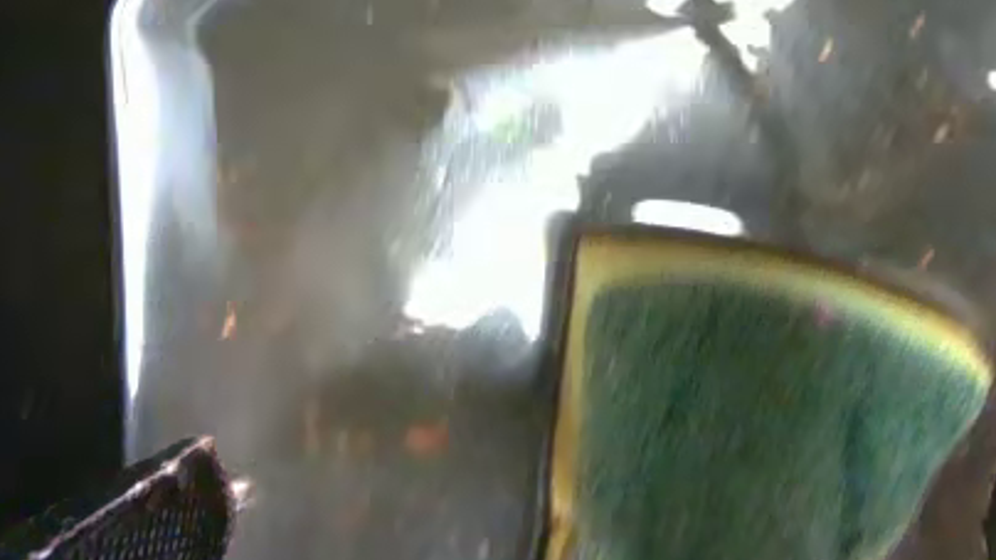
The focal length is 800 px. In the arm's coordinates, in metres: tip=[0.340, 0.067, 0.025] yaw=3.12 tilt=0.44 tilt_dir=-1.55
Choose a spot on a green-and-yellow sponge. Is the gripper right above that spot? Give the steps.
Green-and-yellow sponge: at (772, 428)
Going straight down, the gripper lands at: (606, 438)
Offset right in the picture ≈ 0.023 m
Offset up in the picture ≈ 0.001 m
Picture right, in the arm's axes = (cos(yaw), sin(yaw)) = (cos(3.12), sin(3.12)) = (-1.000, 0.022)
Picture up, in the arm's axes = (-sin(yaw), cos(yaw)) = (-0.022, -1.000)
Move = offset right × picture right + offset up × picture up = 0.023 × (-1.000, 0.022) + 0.001 × (-0.022, -1.000) = (-0.023, 0.000) m
Goal = tip + move = (0.340, 0.067) + (-0.023, 0.000) = (0.317, 0.067) m
Distance to move = √((-0.023)² + 0.000²) = 0.023 m
Lined up (within 0.02 m)? 0.023 ≥ 0.02, so no
